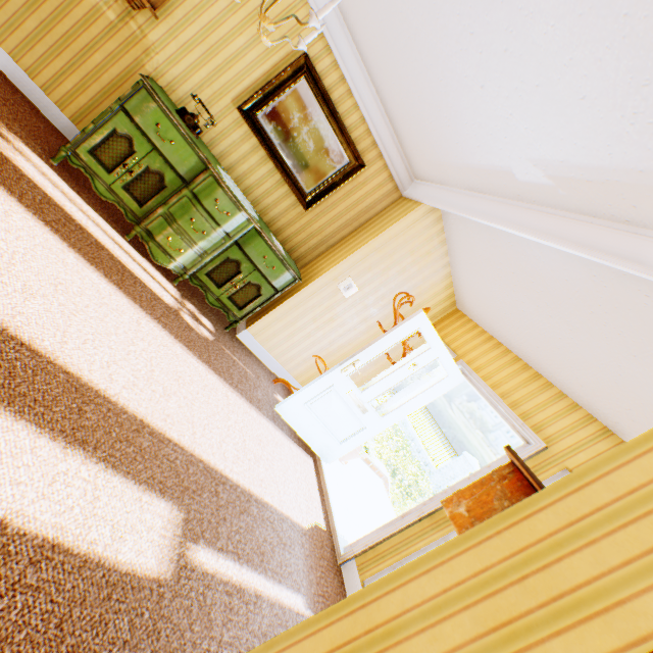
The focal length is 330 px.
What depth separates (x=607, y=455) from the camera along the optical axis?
1.34 m

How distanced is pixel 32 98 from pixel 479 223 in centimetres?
489

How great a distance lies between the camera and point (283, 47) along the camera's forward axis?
3629mm

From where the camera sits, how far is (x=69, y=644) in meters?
1.25

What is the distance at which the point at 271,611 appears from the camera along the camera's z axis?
7.18 ft

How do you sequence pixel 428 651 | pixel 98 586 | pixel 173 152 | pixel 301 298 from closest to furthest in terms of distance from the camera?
1. pixel 428 651
2. pixel 98 586
3. pixel 173 152
4. pixel 301 298

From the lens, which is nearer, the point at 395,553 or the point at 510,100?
the point at 510,100

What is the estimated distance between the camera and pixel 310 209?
451 centimetres

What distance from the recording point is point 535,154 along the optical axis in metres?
2.25

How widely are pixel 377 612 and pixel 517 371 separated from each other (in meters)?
3.08

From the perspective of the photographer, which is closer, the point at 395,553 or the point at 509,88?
the point at 509,88

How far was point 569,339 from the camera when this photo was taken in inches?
113

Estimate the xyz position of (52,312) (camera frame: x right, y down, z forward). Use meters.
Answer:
(-1.75, -0.09, 2.09)

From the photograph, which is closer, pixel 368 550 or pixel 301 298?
pixel 368 550

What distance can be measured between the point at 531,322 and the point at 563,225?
1.27 metres

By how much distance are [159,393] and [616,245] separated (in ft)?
10.6

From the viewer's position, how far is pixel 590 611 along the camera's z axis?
3.55ft

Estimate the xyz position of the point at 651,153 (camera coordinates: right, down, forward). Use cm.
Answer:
(157, -84, 158)

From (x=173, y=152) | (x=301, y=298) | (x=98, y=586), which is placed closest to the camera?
(x=98, y=586)

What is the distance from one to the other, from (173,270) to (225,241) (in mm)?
680

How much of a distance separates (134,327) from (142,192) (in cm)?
157

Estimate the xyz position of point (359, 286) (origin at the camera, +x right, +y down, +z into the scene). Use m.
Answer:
(0.45, -0.55, 4.48)

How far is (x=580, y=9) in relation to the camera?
148 cm
